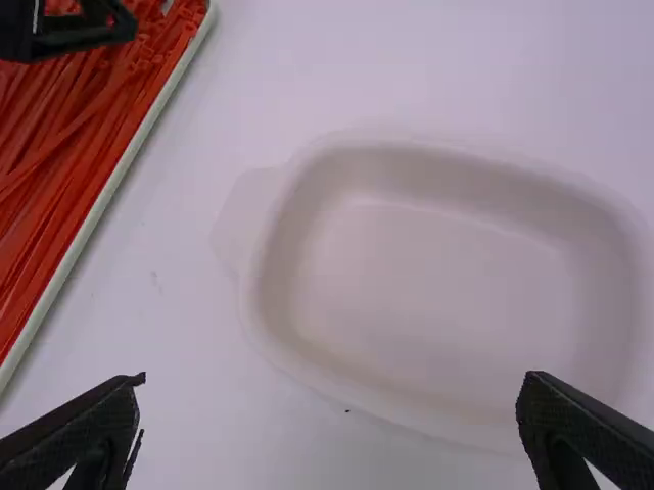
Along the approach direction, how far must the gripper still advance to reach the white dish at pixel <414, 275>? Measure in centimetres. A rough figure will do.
13 cm.
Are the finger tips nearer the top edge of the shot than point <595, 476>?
Yes.
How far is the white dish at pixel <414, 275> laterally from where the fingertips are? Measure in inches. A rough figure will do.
Right 2 in.
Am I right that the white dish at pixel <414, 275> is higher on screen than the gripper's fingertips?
Yes.
